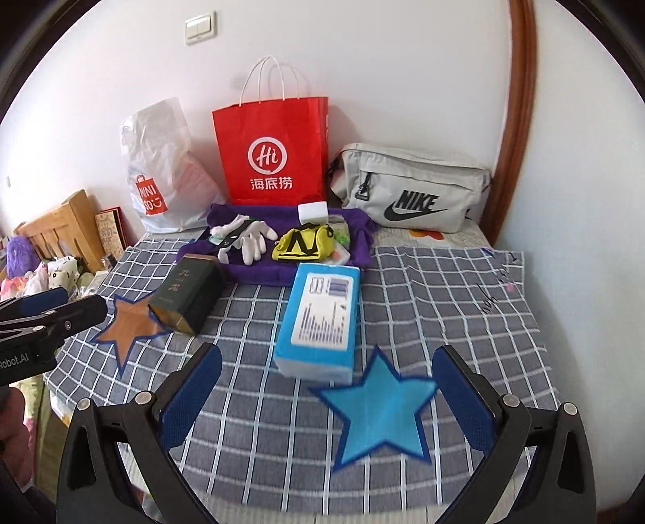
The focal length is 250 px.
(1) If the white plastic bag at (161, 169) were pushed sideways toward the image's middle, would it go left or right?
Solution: Right
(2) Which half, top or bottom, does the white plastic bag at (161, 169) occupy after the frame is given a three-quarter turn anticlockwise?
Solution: Top
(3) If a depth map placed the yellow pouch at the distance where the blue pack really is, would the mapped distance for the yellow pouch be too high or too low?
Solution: Too low
